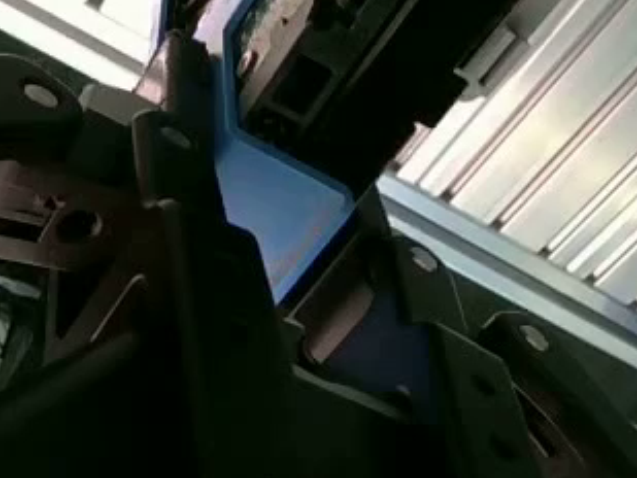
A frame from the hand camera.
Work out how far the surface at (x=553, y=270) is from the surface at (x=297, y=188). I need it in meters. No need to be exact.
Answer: About 0.44 m
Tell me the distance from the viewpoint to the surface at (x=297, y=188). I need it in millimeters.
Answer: About 133 mm
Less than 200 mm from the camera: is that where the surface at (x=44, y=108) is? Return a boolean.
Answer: True
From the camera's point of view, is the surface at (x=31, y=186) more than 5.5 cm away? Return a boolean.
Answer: True
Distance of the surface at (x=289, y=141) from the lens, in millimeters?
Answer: About 134 mm
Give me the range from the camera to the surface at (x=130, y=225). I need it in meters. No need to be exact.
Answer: About 0.10 m
